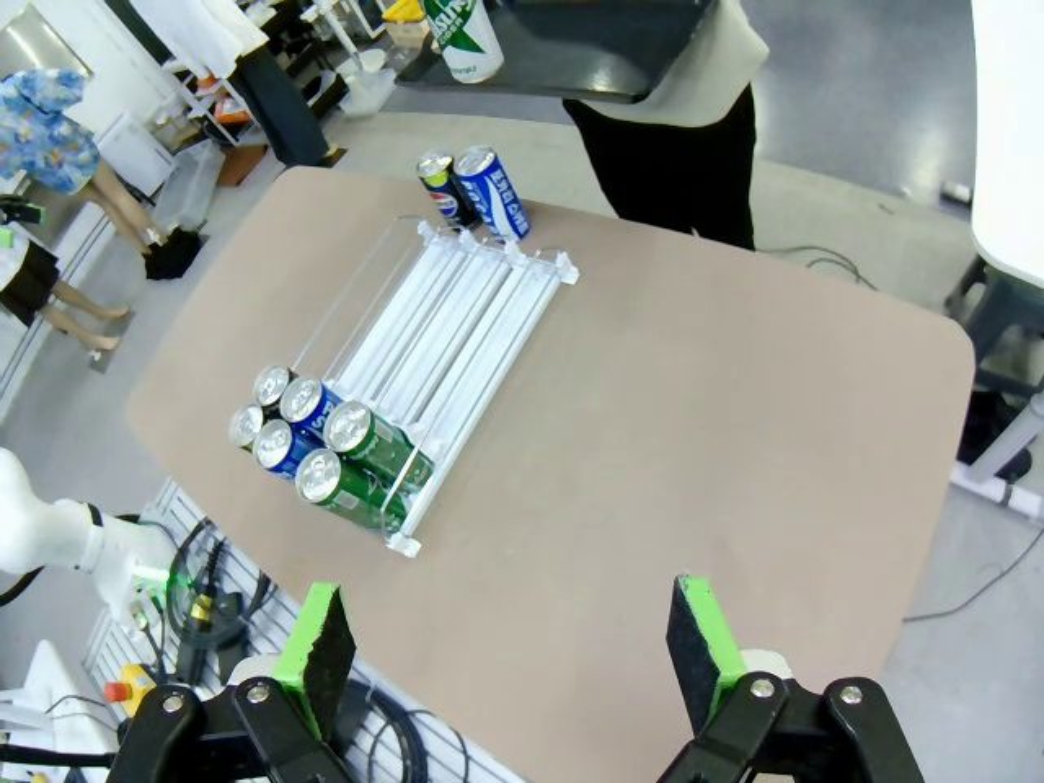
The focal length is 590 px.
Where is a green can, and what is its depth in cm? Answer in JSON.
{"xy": [331, 485], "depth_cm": 51.1}
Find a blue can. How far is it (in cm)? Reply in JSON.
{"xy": [281, 447], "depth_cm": 55.1}
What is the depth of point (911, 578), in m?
0.44
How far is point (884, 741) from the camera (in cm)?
7.1
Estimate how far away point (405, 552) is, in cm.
60.8
